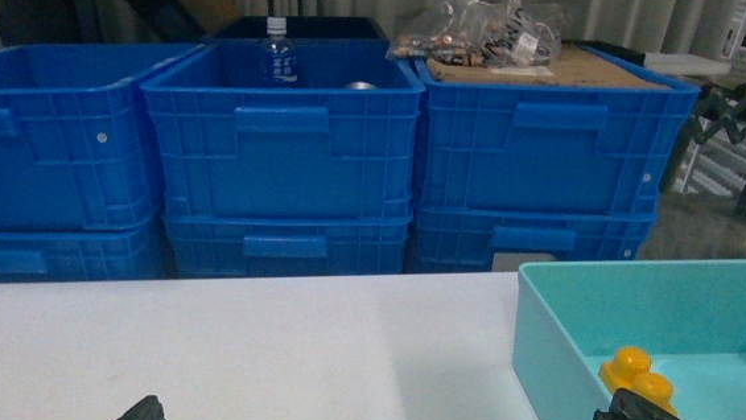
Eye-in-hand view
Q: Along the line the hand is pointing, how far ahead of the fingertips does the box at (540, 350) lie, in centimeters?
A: Around 25.6 cm
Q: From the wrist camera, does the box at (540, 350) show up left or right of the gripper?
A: Right
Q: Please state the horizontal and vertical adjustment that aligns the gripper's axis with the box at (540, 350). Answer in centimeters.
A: Right: 14.7 cm, down: 18.7 cm
